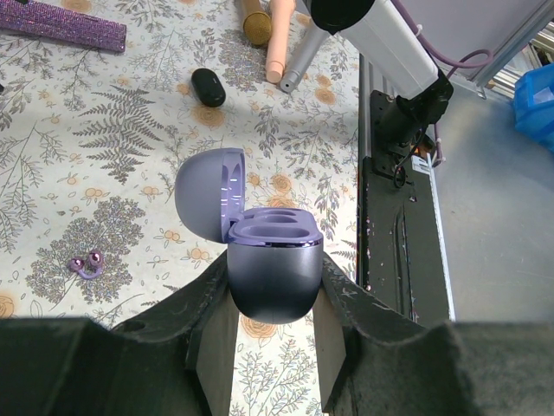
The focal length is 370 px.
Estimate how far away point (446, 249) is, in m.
0.542
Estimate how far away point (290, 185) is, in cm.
50.6
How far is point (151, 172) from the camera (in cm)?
44.3
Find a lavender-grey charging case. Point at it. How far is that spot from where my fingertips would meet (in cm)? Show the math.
Where the fingertips would meet: at (275, 259), depth ~ 14.9 cm
Lavender-grey charging case: at (273, 236), depth ~ 10.2 cm
Forward = object depth - fingertip depth = 10.2 - 14.9 = -4.7 cm
Right of the fingertips ~ 0.0 cm
Down from the fingertips ~ -1.2 cm
Straight-line distance = sqrt(forward**2 + right**2 + down**2) = sqrt((-4.7)**2 + 0.0**2 + (-1.2)**2) = 4.9 cm
